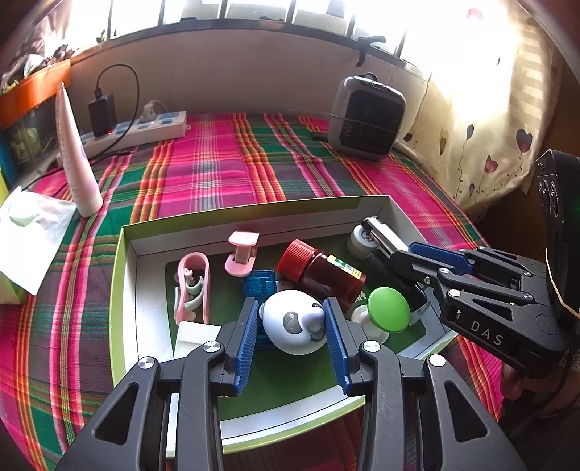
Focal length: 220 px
The distance from the panda-face toy @ column 294, row 326 to the open box @ column 125, row 254 is 124 millimetres.
The depth of the panda-face toy @ column 294, row 326 is 111 millimetres.
In the depth comparison of the spot at pixel column 367, row 323 and the spot at pixel column 273, row 258, the closer one is the spot at pixel column 367, row 323.
